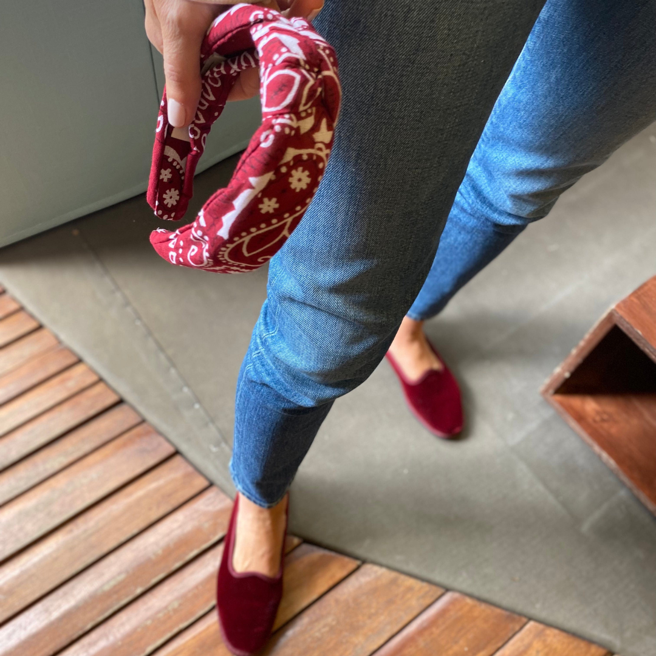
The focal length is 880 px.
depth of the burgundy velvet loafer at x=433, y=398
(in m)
The image puts the burgundy velvet loafer at x=433, y=398 at a depth of 1.48 metres.
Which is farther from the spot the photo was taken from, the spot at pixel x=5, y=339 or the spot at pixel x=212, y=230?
For the spot at pixel x=5, y=339 versus the spot at pixel x=212, y=230, the deeper object is the spot at pixel x=5, y=339.
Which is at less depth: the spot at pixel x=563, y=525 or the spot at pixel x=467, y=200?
Between the spot at pixel x=563, y=525 and the spot at pixel x=467, y=200, the lens is nearest to the spot at pixel x=467, y=200.
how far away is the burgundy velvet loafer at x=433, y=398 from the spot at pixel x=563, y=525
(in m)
distance from the spot at pixel x=563, y=525 to the burgundy velvet loafer at x=433, y=398 is roughly 0.29 metres
